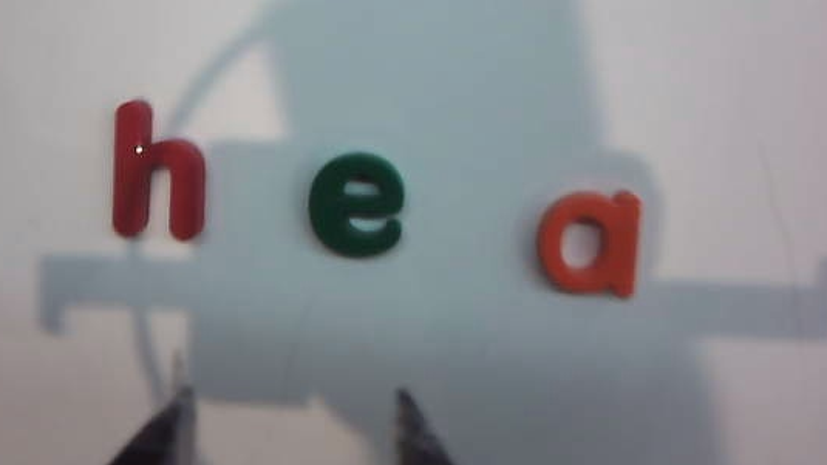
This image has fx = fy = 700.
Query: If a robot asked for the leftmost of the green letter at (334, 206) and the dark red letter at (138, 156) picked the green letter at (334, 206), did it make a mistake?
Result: Yes.
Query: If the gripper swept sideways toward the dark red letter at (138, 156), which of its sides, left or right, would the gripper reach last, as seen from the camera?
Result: Left.
